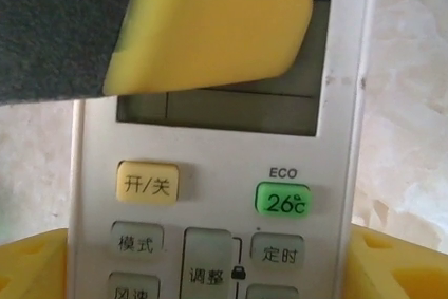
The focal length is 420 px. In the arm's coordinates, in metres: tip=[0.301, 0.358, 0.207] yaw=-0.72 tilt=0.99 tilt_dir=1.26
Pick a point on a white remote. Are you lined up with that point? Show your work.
White remote: at (212, 193)
Where the gripper would land if lowered straight down: (196, 247)
Error right in the picture: about 0.013 m
Error up in the picture: about 0.008 m
Picture right, in the arm's axes = (cos(yaw), sin(yaw)) = (cos(-0.72), sin(-0.72)) = (0.752, -0.659)
Picture up, in the arm's axes = (-sin(yaw), cos(yaw)) = (0.659, 0.752)
Move = error right * picture right + error up * picture up = 0.013 * (0.752, -0.659) + 0.008 * (0.659, 0.752) = (0.015, -0.003) m
Target = tip + move = (0.301, 0.358) + (0.015, -0.003) = (0.316, 0.355) m
Distance to move = sqrt(0.015^2 + (-0.003)^2) = 0.015 m
Lined up (within 0.02 m)? 0.015 < 0.02, so yes
